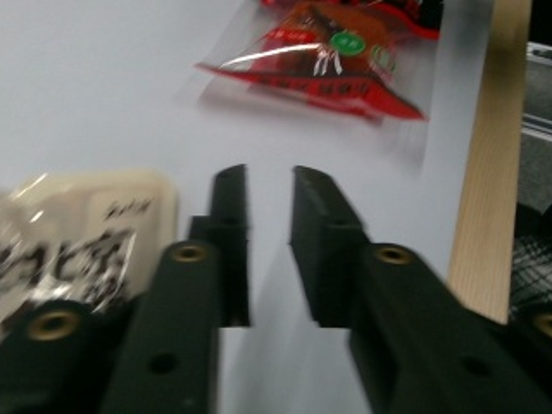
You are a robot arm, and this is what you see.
Length of the straight line joining the cream spouted pouch located at column 26, row 266 and the point at column 131, row 75? Round it. Write numbers in words. -> twelve centimetres
Let me know the depth of the cream spouted pouch located at column 26, row 266. Round it. Write numbers in words. -> twelve centimetres
How far away does the point at column 112, row 261 sit from the point where this was shot? Round it. Write numbers in words. -> twelve centimetres
How much more distant from the viewpoint is the point at column 492, row 76 than the point at column 14, row 197? Round it. Write numbers in words. -> nine centimetres
I'm checking: the point at column 45, row 109 further than 30 centimetres from the camera? True or false? -> false
Which one is more distant from the lens: the point at column 131, row 75 or the point at column 200, row 213? -> the point at column 131, row 75
What distance is the point at column 433, row 240 from the camera at? Round it. Write numbers in words. -> sixteen centimetres
Checking: how far is the point at column 45, row 109 from the point at column 14, row 197? Round it. Write numbers in words. -> six centimetres
